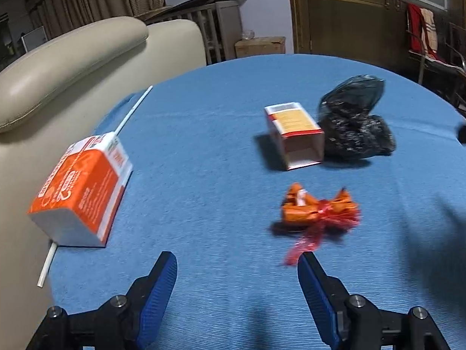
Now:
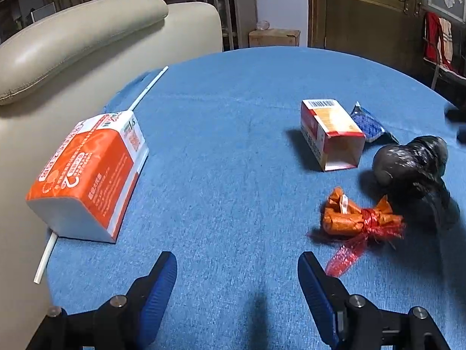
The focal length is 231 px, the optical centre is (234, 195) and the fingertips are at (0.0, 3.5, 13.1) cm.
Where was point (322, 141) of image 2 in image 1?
[282, 143]
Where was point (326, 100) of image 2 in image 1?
[288, 104]
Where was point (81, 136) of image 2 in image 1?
[72, 157]
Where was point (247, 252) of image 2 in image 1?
[213, 246]
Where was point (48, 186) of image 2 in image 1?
[46, 200]
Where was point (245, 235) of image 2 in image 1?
[212, 232]
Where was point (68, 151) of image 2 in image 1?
[62, 170]
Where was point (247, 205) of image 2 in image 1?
[214, 206]
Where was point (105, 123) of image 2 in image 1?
[91, 144]
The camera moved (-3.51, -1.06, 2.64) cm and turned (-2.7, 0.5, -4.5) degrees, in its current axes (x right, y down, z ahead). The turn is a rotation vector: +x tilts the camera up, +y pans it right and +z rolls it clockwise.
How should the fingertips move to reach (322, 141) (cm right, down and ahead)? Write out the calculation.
In image 1: (282, 143)
Lens distortion: too large to triangulate
Estimated depth ≈ 22.0 cm
Right of the camera ≈ 9.0 cm
Down from the camera ≈ -5.5 cm
From the fingertips = (right, down, depth) - fingertips = (9.0, -5.5, 22.0) - (0.0, 3.5, 13.1) = (9.0, -9.0, 8.9) cm
Between the fingers? no
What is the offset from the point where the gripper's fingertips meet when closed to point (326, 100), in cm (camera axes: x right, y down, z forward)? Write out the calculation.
In image 1: (288, 104)
Lens distortion: too large to triangulate
Estimated depth ≈ 24.9 cm
Right of the camera ≈ 11.2 cm
Down from the camera ≈ -11.6 cm
From the fingertips = (right, down, depth) - fingertips = (11.2, -11.6, 24.9) - (0.0, 3.5, 13.1) = (11.2, -15.1, 11.8) cm
Between the fingers? no
